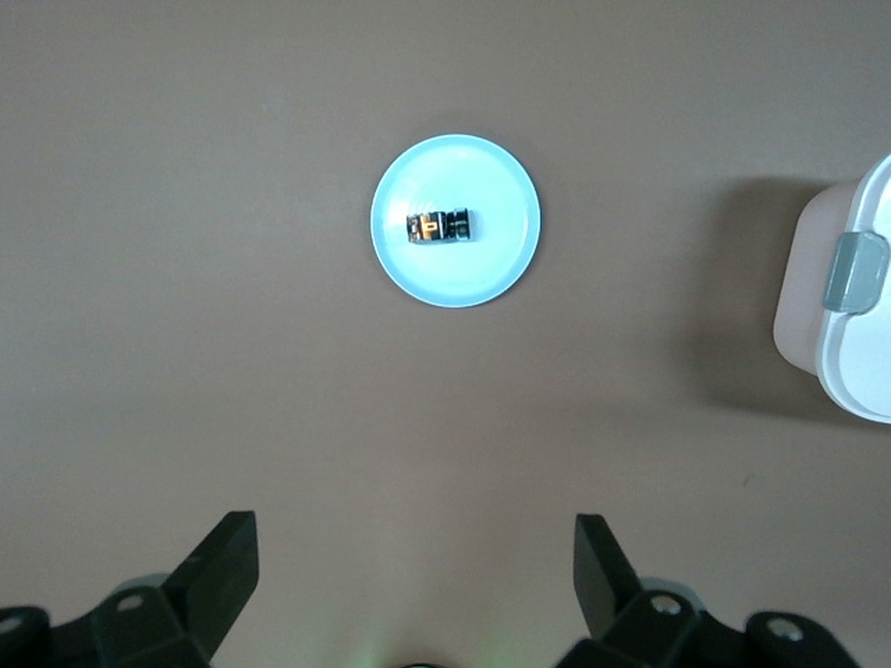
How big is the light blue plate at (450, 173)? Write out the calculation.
True span ≈ 18.3 cm
Opposite edges: (455, 135), (455, 306)
Span in the image = 306 - 135 = 171 px
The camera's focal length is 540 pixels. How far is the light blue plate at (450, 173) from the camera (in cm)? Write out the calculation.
Depth = focal length × true span / span in the image = 540 × 18.3 / 171 = 57.8 cm
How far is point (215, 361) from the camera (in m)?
0.651
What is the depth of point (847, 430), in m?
0.603
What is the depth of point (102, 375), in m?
0.666
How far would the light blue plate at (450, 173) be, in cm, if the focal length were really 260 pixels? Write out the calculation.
Depth = focal length × true span / span in the image = 260 × 18.3 / 171 = 27.8 cm
